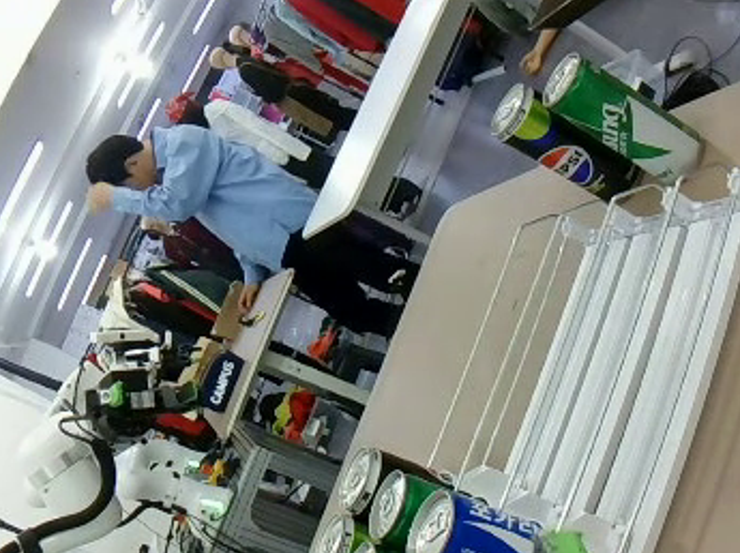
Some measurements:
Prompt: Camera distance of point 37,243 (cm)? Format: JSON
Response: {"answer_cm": 510.3}

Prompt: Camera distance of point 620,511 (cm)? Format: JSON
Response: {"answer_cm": 50.3}

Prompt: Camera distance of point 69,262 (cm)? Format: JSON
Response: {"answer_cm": 575.5}

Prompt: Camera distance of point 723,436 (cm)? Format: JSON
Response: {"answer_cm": 45.2}

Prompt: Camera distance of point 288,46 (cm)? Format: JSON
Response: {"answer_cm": 461.0}

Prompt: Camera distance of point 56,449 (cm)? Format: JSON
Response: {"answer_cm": 98.9}

